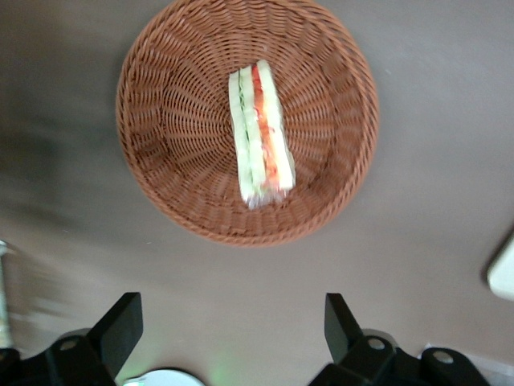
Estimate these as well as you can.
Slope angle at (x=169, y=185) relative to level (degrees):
55
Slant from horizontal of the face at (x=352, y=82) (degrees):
64
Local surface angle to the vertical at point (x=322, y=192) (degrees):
29
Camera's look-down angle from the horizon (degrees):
65
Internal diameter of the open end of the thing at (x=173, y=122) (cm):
27
